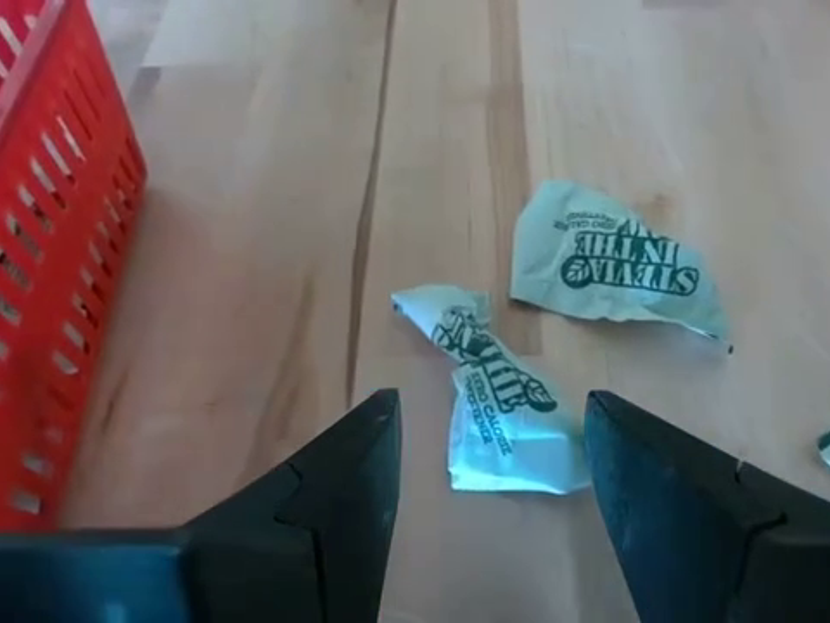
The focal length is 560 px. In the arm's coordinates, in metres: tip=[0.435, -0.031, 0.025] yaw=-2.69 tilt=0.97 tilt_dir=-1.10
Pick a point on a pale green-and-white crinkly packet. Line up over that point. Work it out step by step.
Pale green-and-white crinkly packet: at (514, 443)
Going straight down, the gripper lands at: (495, 414)
Offset right in the image: about 0.004 m
Offset up in the image: about -0.005 m
Image right, in the arm's axes = (cos(yaw), sin(yaw)) = (cos(-2.69), sin(-2.69)) = (-0.900, -0.436)
Image up, in the arm's axes = (-sin(yaw), cos(yaw)) = (0.436, -0.900)
Move = offset right * image right + offset up * image up = 0.004 * (-0.900, -0.436) + (-0.005) * (0.436, -0.900) = (-0.006, 0.003) m
Target = tip + move = (0.435, -0.031) + (-0.006, 0.003) = (0.429, -0.028) m
Length of the move = sqrt((-0.006)^2 + 0.003^2) = 0.007 m
Lined up to begin with (within 0.02 m)? 0.007 < 0.02, so yes
